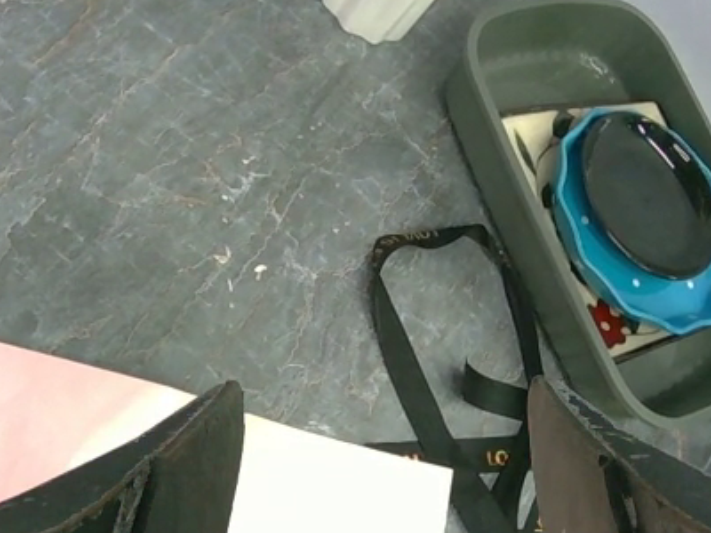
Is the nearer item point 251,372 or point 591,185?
point 251,372

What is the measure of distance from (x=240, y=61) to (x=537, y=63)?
0.918ft

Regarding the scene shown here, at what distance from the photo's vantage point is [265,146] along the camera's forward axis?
481 millimetres

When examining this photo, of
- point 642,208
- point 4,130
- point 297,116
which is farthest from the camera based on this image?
point 642,208

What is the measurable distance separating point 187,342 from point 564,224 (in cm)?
28.7

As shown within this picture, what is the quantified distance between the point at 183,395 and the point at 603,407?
302 mm

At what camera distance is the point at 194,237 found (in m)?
0.436

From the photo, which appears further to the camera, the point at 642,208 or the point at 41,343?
the point at 642,208

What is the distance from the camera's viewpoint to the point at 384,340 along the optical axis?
0.469 m

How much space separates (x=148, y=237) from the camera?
0.422 metres

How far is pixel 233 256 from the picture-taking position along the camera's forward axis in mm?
443

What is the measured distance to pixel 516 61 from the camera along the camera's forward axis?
0.613 meters

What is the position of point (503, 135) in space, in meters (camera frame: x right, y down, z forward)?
(0.106, -0.093, 0.497)

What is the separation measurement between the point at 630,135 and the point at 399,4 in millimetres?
220

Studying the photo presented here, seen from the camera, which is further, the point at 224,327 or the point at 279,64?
the point at 279,64

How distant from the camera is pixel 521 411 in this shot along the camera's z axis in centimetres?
49.6

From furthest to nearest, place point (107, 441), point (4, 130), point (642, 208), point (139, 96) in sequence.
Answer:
1. point (642, 208)
2. point (139, 96)
3. point (4, 130)
4. point (107, 441)

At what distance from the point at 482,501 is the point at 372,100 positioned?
304 millimetres

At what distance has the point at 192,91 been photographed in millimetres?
471

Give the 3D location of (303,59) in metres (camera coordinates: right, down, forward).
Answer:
(-0.038, -0.151, 0.521)

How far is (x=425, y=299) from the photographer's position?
0.496 m

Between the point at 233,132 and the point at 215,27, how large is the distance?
8.1 centimetres

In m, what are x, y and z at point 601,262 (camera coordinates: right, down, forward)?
(0.188, -0.003, 0.523)
